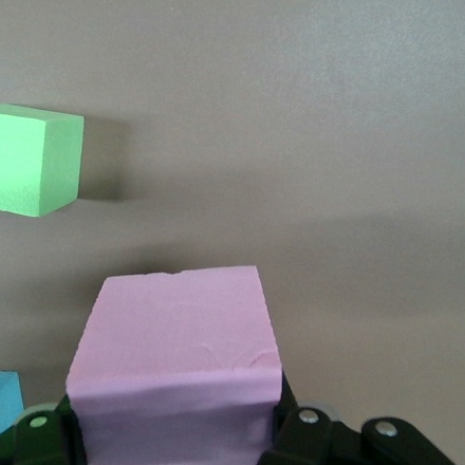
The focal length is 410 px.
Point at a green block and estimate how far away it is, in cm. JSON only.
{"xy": [13, 155], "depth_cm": 23.8}
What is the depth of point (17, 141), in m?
0.24
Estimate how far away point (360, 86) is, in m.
0.26
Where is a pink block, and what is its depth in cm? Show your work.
Position in the image: (174, 379)
Endpoints: (70, 371), (281, 371)
Apparent size = 281 - 70 = 211 px
Physical size ≈ 5.9 cm
Depth = focal length · physical size / apparent size = 410 · 5.9 / 211 = 11.5 cm
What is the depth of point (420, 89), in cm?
26.1
